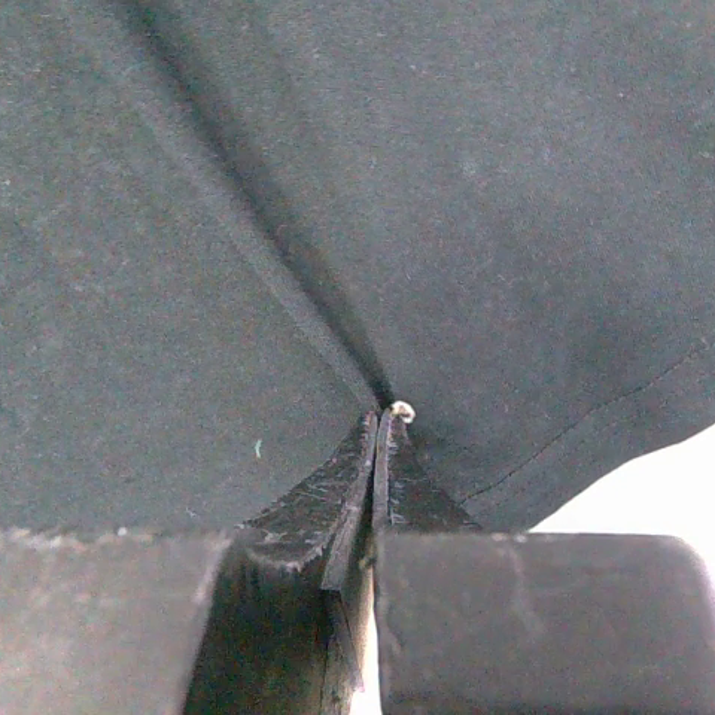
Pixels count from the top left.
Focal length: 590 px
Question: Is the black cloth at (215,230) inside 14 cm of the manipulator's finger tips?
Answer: yes

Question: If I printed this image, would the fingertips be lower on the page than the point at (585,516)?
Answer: no

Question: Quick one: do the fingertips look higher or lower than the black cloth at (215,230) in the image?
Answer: lower

